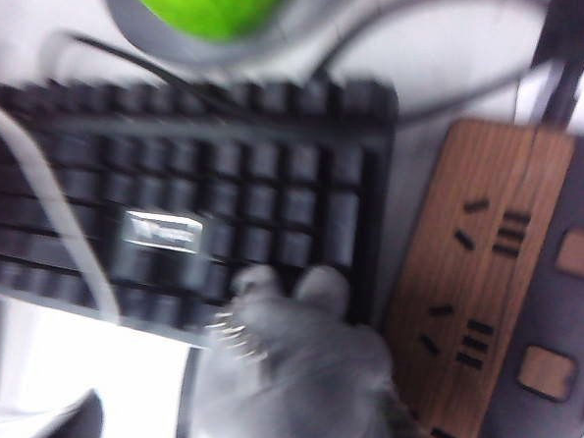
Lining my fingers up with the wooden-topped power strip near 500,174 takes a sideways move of 3.5 inches to the right.
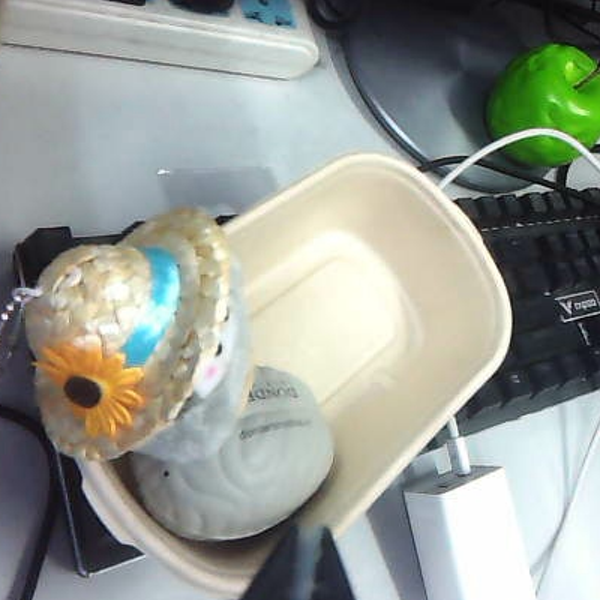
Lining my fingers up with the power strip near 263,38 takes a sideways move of 2.3 inches to the left.
